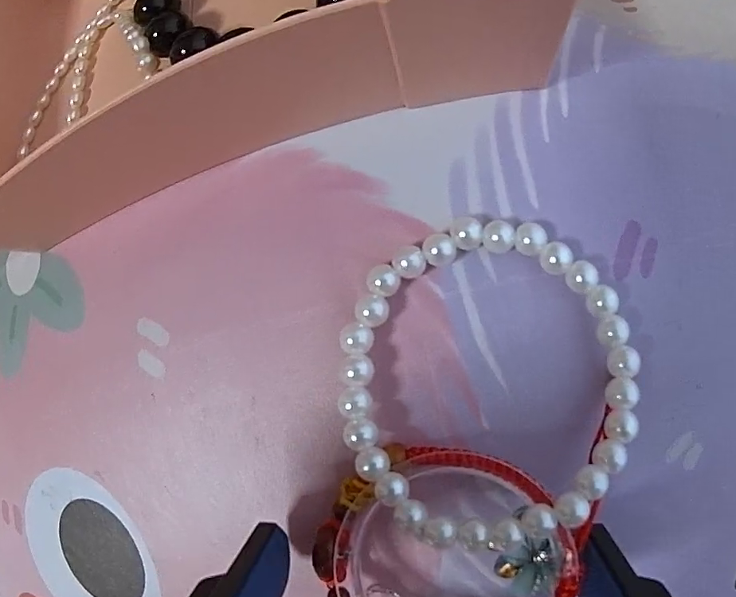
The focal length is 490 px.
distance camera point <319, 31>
Roughly 0.079 metres.
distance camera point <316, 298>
Roughly 0.122 metres.
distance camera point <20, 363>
Roughly 0.143 metres.
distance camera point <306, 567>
Roughly 0.120 metres.
